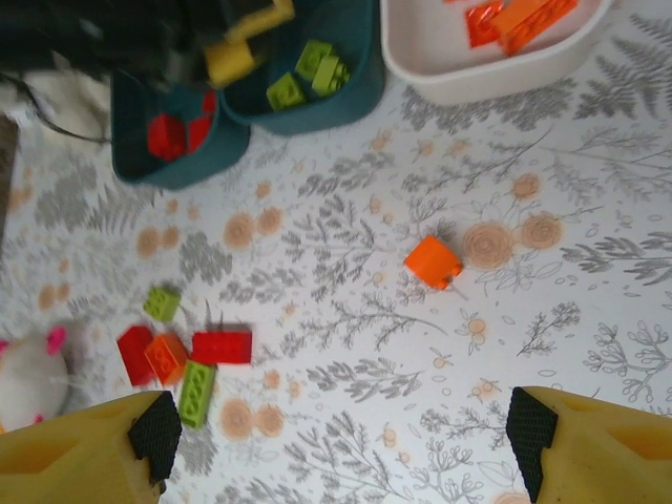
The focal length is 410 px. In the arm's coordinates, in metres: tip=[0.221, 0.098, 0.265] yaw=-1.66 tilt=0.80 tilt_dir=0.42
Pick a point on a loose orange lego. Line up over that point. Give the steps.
Loose orange lego: at (433, 260)
Spot straight below the gripper: (491, 366)
Error right in the image ≈ -0.032 m
Error up in the image ≈ 0.081 m
Image right, in the arm's axes = (cos(yaw), sin(yaw)) = (cos(-1.66), sin(-1.66)) = (-0.089, -0.996)
Image up, in the arm's axes = (-sin(yaw), cos(yaw)) = (0.996, -0.089)
Move = error right × image right + error up × image up = -0.032 × (-0.089, -0.996) + 0.081 × (0.996, -0.089) = (0.084, 0.025) m
Goal = tip + move = (0.221, 0.098) + (0.084, 0.025) = (0.305, 0.123) m
Length of the move = √(0.084² + 0.025²) = 0.088 m
Lined up before moving (within 0.02 m)? 0.088 ≥ 0.02, so no
